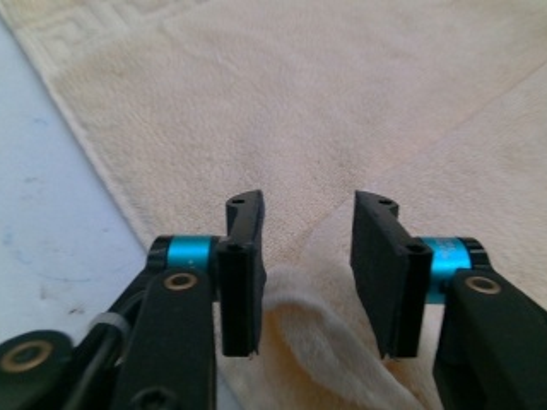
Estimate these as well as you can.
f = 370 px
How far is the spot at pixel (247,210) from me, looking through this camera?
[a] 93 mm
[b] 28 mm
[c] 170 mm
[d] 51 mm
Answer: [a] 93 mm
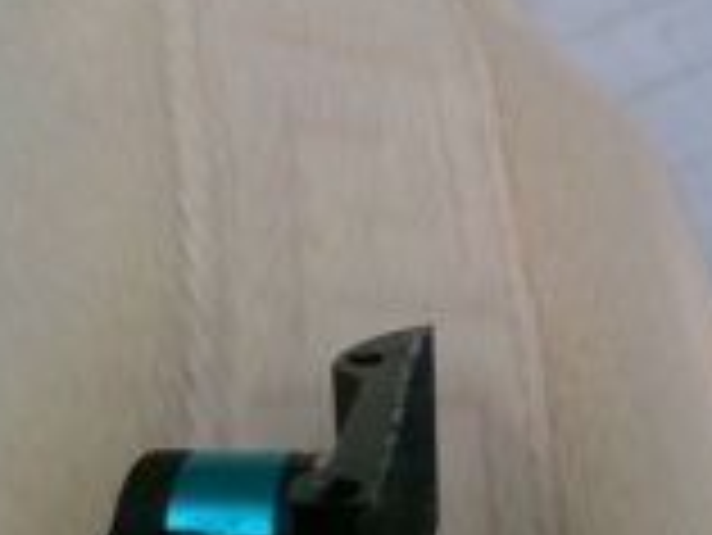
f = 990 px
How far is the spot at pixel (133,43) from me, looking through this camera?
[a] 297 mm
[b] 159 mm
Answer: [b] 159 mm
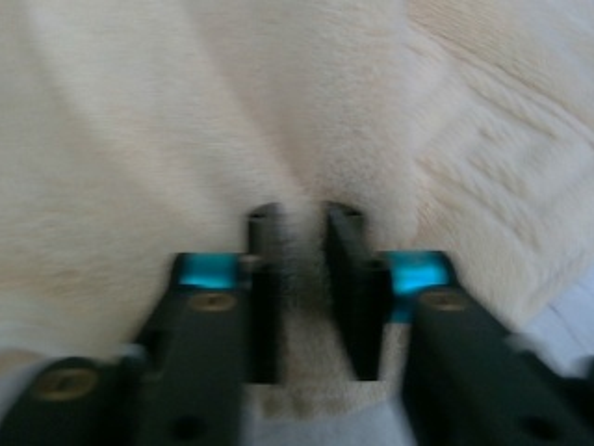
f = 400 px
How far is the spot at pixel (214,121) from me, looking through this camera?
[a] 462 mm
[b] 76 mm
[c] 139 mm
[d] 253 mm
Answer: [c] 139 mm
